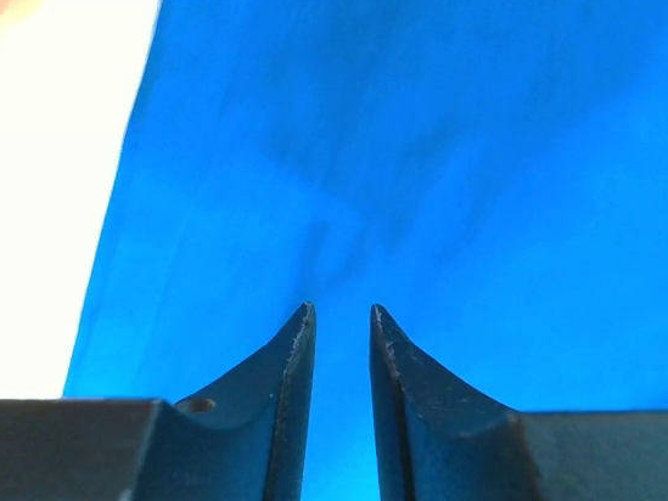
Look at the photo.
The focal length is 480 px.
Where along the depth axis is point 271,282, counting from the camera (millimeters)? Point 271,282 sits about 219 millimeters away.
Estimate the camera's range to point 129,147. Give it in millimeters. 183 millimeters from the camera.
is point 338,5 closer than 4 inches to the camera no
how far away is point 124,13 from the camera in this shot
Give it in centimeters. Around 16.0 centimeters.
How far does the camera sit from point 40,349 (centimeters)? Roughly 23.0 centimeters.
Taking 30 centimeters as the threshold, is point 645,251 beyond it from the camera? no
